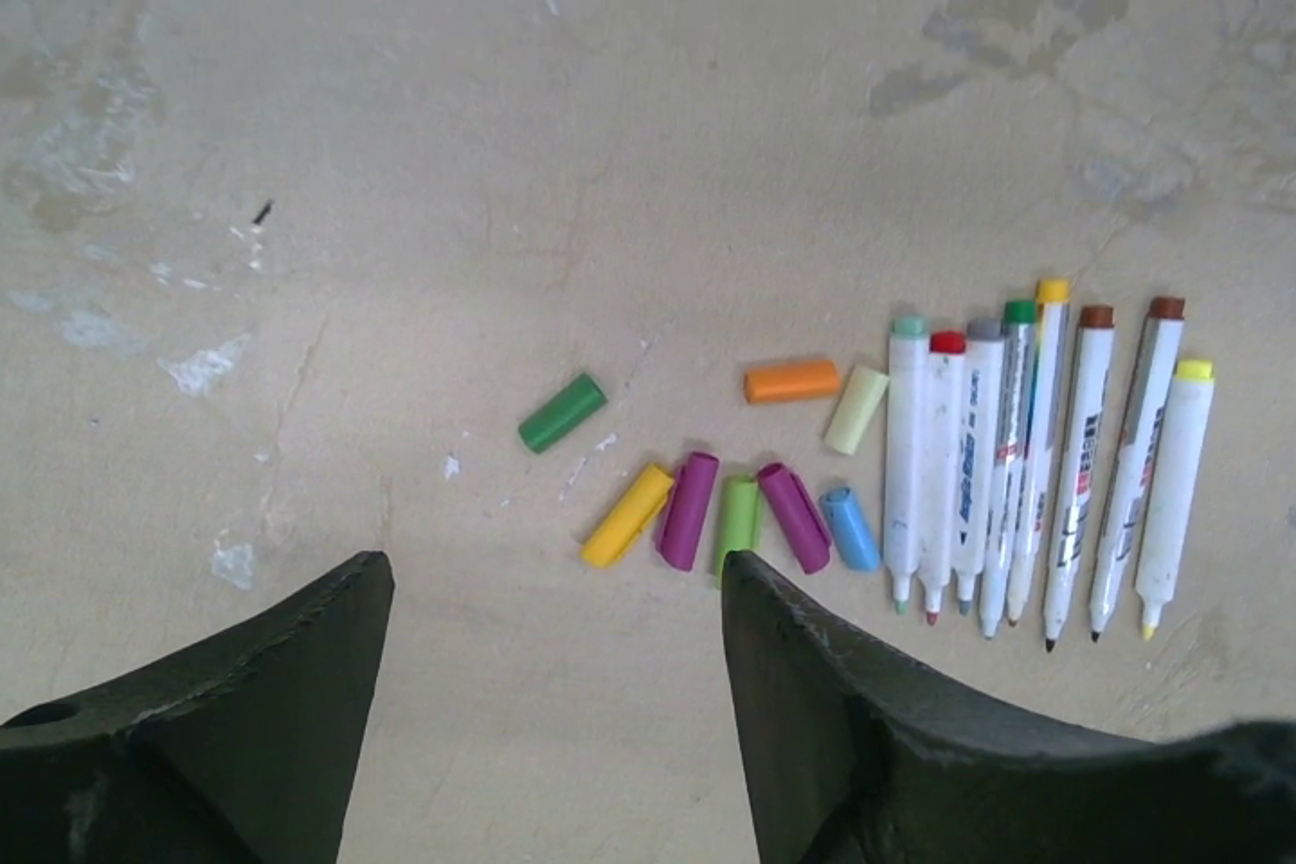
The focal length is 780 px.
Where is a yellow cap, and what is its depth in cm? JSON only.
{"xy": [1052, 292], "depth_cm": 26.2}
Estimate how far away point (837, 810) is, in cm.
8.1
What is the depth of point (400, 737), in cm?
29.6
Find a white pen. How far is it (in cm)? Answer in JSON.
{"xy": [1095, 324], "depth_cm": 26.6}
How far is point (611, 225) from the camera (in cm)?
25.3
